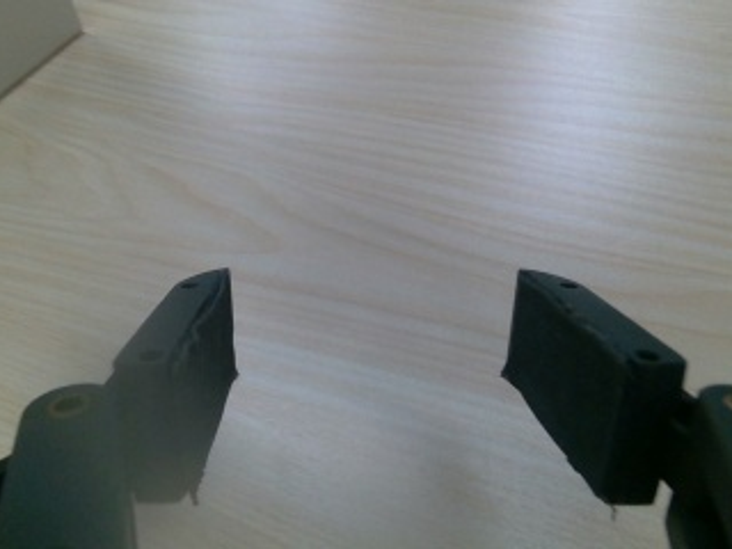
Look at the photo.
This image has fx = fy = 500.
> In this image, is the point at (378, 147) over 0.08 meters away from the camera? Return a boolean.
true
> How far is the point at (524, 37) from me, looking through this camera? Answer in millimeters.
252 millimeters
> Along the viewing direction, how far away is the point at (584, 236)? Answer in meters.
0.183 meters
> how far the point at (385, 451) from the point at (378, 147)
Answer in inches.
4.7 inches
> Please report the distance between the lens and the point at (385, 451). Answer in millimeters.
138 millimeters
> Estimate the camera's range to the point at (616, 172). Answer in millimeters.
201 millimeters
